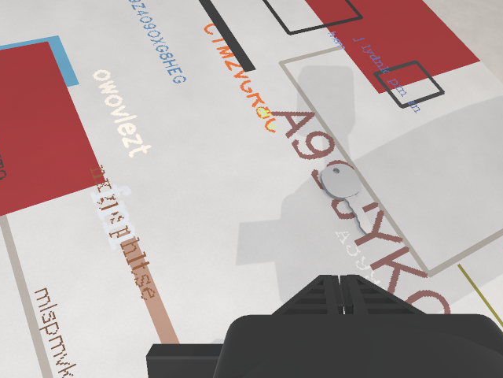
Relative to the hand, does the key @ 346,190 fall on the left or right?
right

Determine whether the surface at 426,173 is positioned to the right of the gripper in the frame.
Yes

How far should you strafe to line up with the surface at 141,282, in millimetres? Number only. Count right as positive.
-89

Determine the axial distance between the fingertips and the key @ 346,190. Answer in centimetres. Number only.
10

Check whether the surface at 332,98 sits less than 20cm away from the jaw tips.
Yes

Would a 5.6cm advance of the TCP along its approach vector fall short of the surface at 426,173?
Yes

